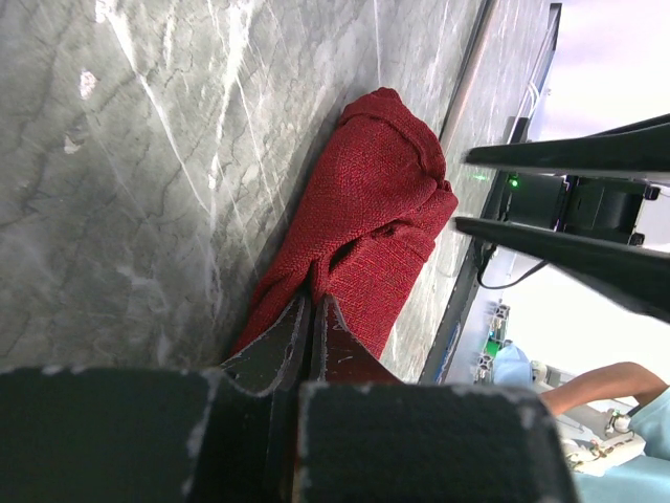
Quick one: is the red cloth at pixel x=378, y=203 leftward of the tool tip?
No
how far away is the red cloth from the camera in this shot
Report lengths in cm. Use a full sentence.
The camera is separated from the red cloth by 14.1 centimeters.
